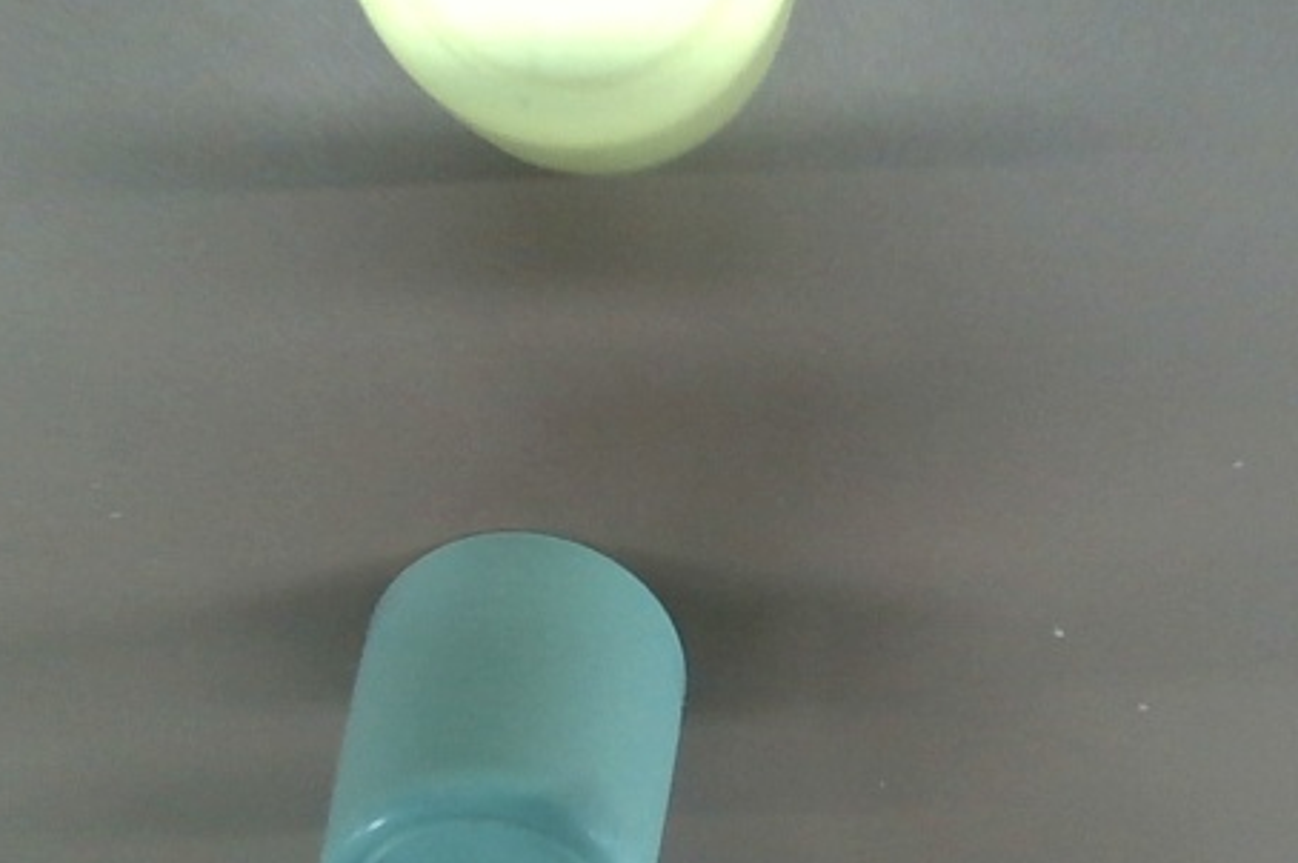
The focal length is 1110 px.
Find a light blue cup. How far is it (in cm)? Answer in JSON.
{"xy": [504, 772], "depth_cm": 18.0}
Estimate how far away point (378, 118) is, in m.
0.211
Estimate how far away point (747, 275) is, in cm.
22.6
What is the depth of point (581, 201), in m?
0.219
